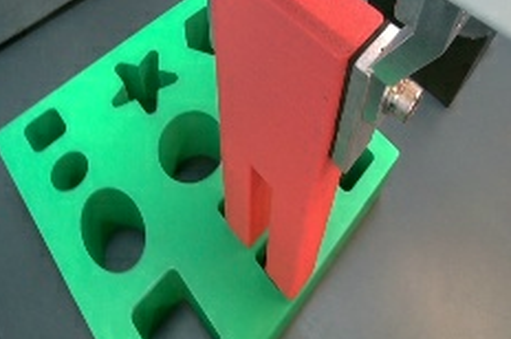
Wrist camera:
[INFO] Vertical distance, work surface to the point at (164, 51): 2 inches
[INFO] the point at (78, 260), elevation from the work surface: 2 inches
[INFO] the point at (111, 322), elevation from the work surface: 2 inches
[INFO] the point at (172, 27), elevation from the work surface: 2 inches
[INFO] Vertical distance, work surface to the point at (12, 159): 2 inches
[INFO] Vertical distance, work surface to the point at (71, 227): 2 inches
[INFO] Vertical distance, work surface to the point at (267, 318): 2 inches
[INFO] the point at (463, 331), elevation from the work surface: 0 inches
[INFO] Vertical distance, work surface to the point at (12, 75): 0 inches
